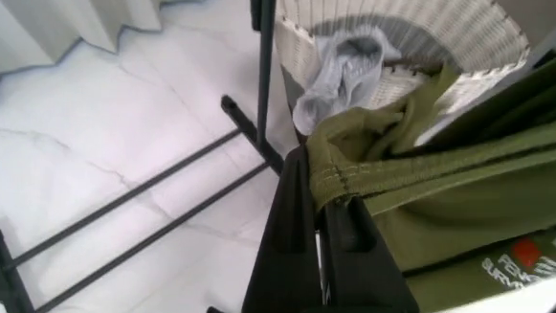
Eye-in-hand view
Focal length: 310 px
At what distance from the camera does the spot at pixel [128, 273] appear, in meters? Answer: 0.774m.
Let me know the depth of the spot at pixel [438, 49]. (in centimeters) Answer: 78.2cm.
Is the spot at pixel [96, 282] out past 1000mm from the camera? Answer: Nope.
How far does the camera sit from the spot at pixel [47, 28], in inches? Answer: 37.0in.
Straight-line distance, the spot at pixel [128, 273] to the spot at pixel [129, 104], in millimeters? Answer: 524mm.
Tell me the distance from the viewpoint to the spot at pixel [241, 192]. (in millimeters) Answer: 896mm.
